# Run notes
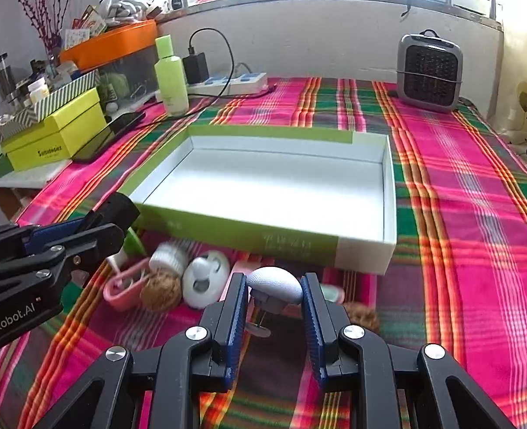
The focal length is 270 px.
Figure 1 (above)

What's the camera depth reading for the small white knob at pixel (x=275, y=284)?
about 10.9 centimetres
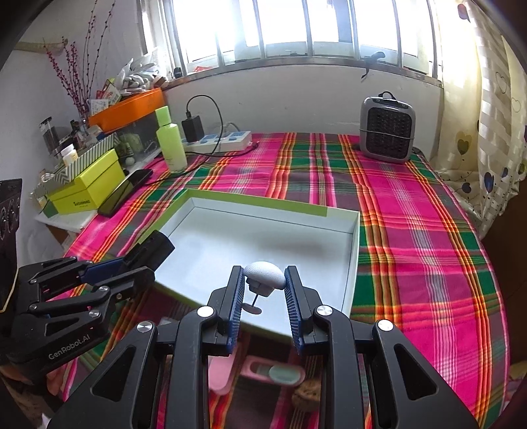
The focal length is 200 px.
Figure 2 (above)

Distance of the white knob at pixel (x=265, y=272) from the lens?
about 11.0 centimetres
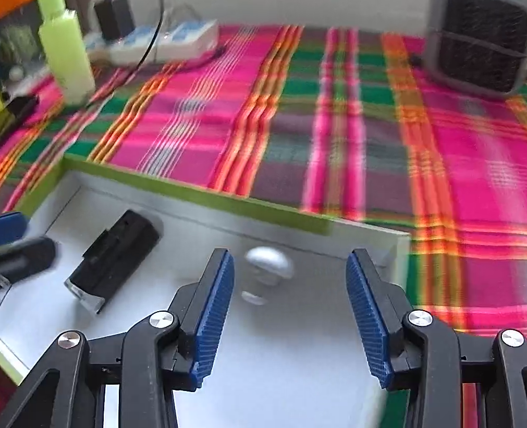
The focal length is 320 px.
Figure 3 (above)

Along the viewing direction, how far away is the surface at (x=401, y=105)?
about 26.9 centimetres
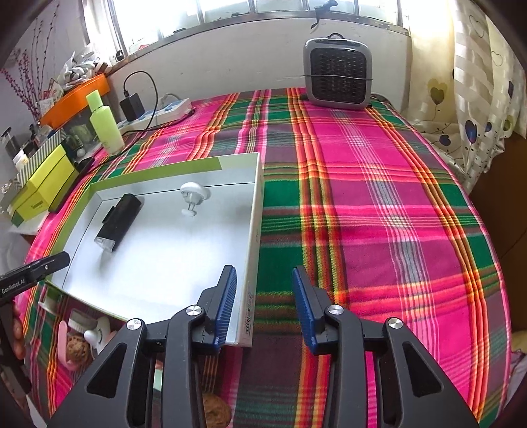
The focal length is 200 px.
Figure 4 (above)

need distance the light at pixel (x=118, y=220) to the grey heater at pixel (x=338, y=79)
about 37.2 centimetres
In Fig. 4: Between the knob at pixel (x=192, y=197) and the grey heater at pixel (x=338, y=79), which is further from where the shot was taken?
the grey heater
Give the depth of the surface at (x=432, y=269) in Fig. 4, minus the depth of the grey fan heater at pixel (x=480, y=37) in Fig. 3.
-10.5 centimetres
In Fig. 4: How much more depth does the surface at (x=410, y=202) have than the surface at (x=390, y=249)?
about 2.5 centimetres
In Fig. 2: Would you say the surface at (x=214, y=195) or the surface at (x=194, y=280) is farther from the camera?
the surface at (x=214, y=195)
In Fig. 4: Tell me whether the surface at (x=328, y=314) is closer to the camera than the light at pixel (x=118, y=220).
yep
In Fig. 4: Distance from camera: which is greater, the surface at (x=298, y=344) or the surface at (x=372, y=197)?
the surface at (x=372, y=197)
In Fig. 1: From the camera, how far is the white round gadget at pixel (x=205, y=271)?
about 17.0 centimetres
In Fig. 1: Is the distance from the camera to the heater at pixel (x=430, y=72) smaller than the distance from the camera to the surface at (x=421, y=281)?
nope
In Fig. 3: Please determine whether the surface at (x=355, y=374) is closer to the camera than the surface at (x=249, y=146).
yep
